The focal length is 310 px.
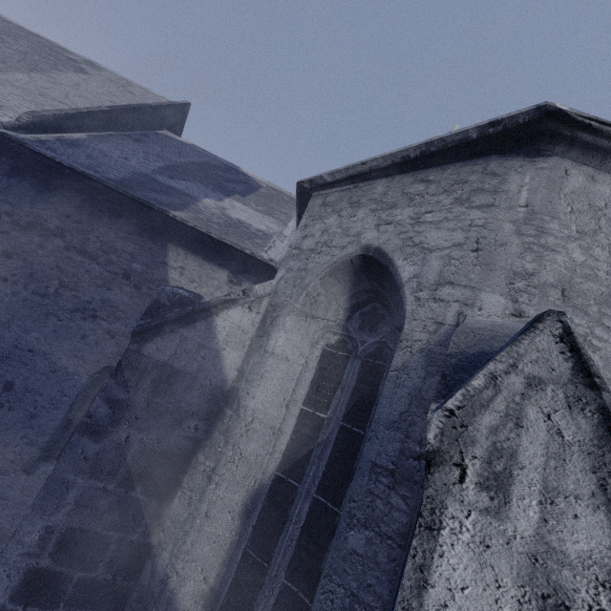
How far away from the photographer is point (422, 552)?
35.5 inches

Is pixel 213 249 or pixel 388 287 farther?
pixel 213 249

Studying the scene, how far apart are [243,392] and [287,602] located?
1702mm

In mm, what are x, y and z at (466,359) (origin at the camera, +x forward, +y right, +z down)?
(1426, 751, 252)

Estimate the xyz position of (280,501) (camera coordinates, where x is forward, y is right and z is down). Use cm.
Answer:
(281, -23, 180)

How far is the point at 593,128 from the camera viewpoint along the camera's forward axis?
2.45 meters

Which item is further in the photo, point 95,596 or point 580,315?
point 95,596

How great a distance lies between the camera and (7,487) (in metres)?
5.18

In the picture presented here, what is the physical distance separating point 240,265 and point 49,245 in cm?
384

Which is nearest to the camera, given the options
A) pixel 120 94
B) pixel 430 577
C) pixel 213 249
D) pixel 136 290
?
pixel 430 577

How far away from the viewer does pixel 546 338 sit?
1.01m

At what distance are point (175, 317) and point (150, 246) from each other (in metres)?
4.19

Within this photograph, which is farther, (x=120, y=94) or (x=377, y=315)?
(x=120, y=94)

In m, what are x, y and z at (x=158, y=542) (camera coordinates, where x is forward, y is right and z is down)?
(2.91, -1.41, 2.26)

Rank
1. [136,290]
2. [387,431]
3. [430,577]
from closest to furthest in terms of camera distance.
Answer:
[430,577], [387,431], [136,290]

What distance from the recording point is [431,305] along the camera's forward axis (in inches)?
95.5

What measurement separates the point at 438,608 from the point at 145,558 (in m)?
3.20

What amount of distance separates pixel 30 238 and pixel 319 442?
714 cm

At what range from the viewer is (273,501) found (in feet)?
9.29

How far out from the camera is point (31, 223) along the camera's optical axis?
6289mm

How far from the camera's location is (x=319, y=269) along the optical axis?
3387mm

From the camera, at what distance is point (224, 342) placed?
135 inches

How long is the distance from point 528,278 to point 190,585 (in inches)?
146
